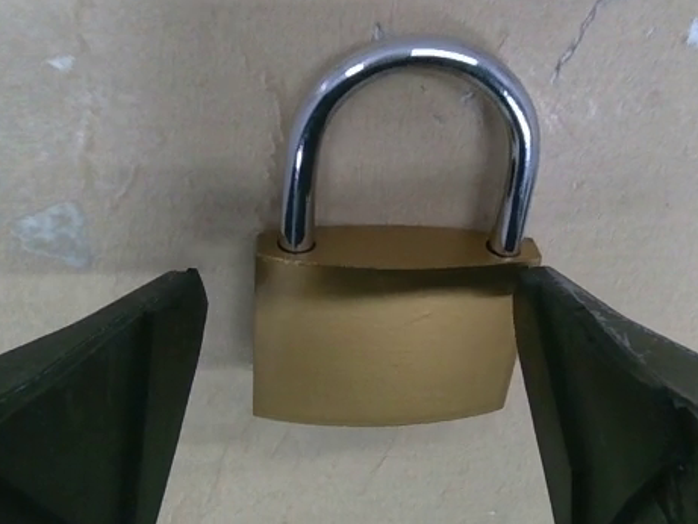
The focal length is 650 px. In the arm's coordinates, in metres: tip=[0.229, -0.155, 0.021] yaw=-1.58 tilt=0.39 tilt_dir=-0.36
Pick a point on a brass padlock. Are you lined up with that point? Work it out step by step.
Brass padlock: pixel (383, 332)
Going straight down, the gripper lands at: (361, 276)
Gap right in the image ~ 0.005 m
Gap up in the image ~ -0.016 m
Image right, in the arm's axes = (cos(yaw), sin(yaw)) = (cos(-1.58), sin(-1.58)) = (-0.009, -1.000)
Image up, in the arm's axes = (-sin(yaw), cos(yaw)) = (1.000, -0.009)
Move = gap right * image right + gap up * image up = 0.005 * (-0.009, -1.000) + (-0.016) * (1.000, -0.009) = (-0.016, -0.005) m
Target = tip + move = (0.229, -0.155) + (-0.016, -0.005) = (0.213, -0.160) m
Distance to move = sqrt((-0.016)**2 + (-0.005)**2) = 0.017 m
Lined up (within 0.02 m)? 0.017 < 0.02, so yes
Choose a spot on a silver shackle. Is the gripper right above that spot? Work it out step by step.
Silver shackle: pixel (432, 52)
Going straight down, the gripper lands at: (361, 276)
Gap right in the image ~ 0.017 m
Gap up in the image ~ 0.049 m
Image right, in the arm's axes = (cos(yaw), sin(yaw)) = (cos(-1.58), sin(-1.58)) = (-0.009, -1.000)
Image up, in the arm's axes = (-sin(yaw), cos(yaw)) = (1.000, -0.009)
Move = gap right * image right + gap up * image up = 0.017 * (-0.009, -1.000) + 0.049 * (1.000, -0.009) = (0.049, -0.017) m
Target = tip + move = (0.229, -0.155) + (0.049, -0.017) = (0.278, -0.172) m
Distance to move = sqrt(0.049**2 + (-0.017)**2) = 0.052 m
Lined up (within 0.02 m)? 0.052 >= 0.02, so no
